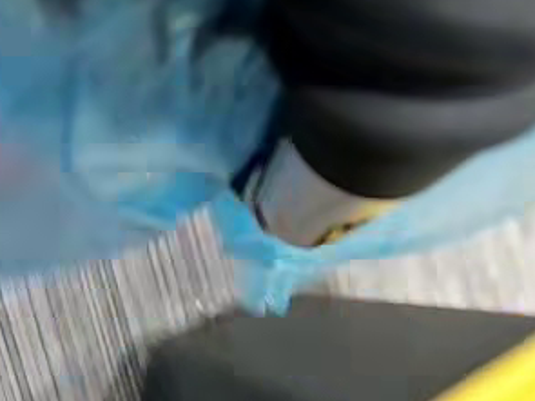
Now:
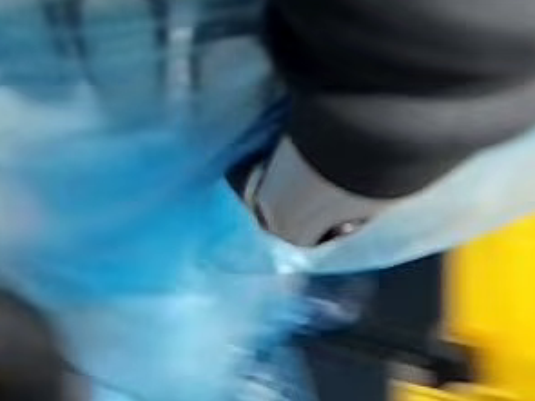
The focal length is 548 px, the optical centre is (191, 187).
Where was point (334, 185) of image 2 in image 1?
on the gripper
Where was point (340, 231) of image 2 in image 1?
on the gripper
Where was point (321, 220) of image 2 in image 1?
on the gripper
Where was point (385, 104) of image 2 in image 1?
on the gripper
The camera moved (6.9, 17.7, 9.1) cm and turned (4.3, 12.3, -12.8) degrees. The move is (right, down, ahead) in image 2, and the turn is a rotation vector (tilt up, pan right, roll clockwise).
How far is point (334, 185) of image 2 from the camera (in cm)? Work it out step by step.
In image 1: it moves with the camera, so can't triangulate
Depth ≈ 8.0 cm
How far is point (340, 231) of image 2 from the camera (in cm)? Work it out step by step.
In image 1: it moves with the camera, so can't triangulate
Depth ≈ 9.5 cm
